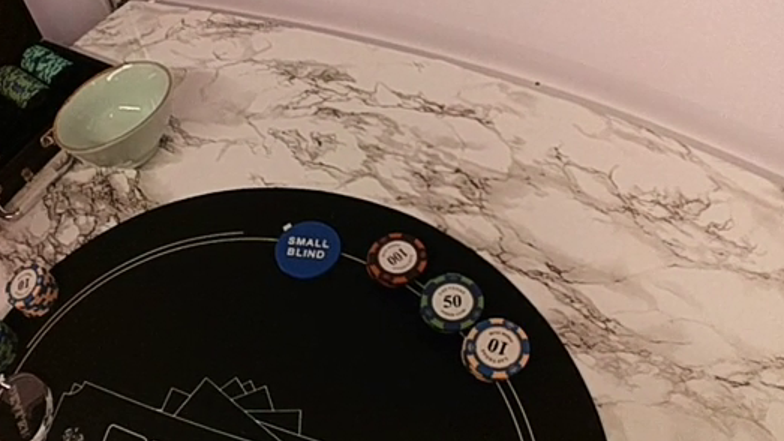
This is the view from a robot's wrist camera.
[request] Tell me which is smaller in real life, the teal bowl at <101, 107> or the blue disc.
[reply] blue disc
[request] Horizontally in the photo, is the path from the teal bowl at <101, 107> to the blue disc to the right or to the left?
[reply] right
[request] The blue disc stays where it is. Does the teal bowl at <101, 107> need to move up or down in the image to get there?
[reply] down
